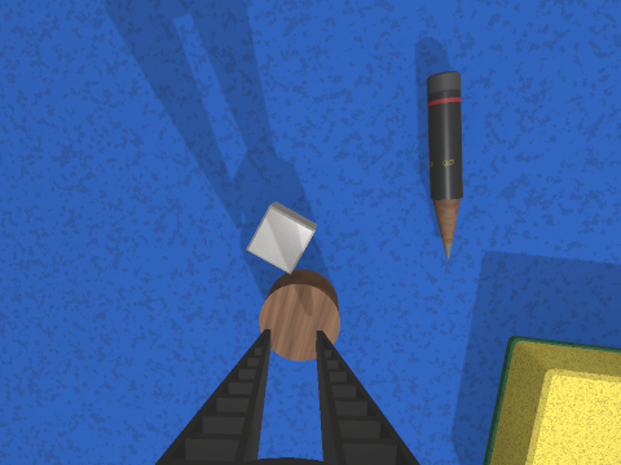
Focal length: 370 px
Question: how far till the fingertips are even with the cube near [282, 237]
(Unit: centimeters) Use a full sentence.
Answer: Projected onto the approach axis, the distance from the fingertips to the cube near [282, 237] comes to 1.6 centimeters.

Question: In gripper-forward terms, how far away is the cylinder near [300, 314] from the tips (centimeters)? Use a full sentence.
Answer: Ignoring sideways offset, the cylinder near [300, 314] is ahead of the fingertips along the gripper's pointing direction by 1.1 centimeters.

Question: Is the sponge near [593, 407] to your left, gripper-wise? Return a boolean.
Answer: false

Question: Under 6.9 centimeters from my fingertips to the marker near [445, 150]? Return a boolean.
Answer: false

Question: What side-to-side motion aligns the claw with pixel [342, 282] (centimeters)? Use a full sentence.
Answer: The side offset from the fingertips to pixel [342, 282] works out to 2.7 centimeters right.

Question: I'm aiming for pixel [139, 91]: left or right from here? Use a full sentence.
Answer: Horizontally, pixel [139, 91] is offset from the gripper to the left.

